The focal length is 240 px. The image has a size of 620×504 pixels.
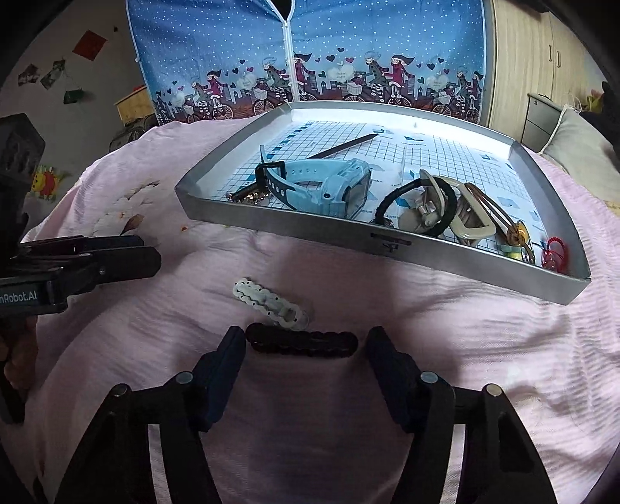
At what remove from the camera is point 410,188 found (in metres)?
0.146

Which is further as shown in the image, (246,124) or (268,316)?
(246,124)

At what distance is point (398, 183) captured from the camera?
0.612ft

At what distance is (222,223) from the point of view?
18.2 cm

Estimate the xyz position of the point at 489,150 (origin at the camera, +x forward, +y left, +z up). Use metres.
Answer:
(0.221, -0.249, 0.163)

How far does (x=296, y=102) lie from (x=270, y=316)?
325 mm

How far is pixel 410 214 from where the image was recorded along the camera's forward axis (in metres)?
0.149

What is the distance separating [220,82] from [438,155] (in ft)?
3.139

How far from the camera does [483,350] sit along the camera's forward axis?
0.094 meters

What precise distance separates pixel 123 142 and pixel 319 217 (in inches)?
56.49

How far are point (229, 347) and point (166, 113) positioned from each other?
1.285 meters

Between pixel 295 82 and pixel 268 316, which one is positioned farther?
pixel 295 82

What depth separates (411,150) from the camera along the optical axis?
22.5cm

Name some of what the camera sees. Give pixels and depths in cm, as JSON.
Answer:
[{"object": "pink bedspread", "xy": [445, 330], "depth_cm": 10.5}, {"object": "black hair clip", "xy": [302, 342], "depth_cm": 11.0}, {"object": "white clip", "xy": [271, 304], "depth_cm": 13.1}, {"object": "tray", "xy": [465, 255], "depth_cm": 11.1}]

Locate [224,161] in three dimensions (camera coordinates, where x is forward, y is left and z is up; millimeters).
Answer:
(232, 90, 120)

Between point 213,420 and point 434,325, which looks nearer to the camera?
point 213,420

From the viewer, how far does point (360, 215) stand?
16.7cm

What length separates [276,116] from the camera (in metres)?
0.290
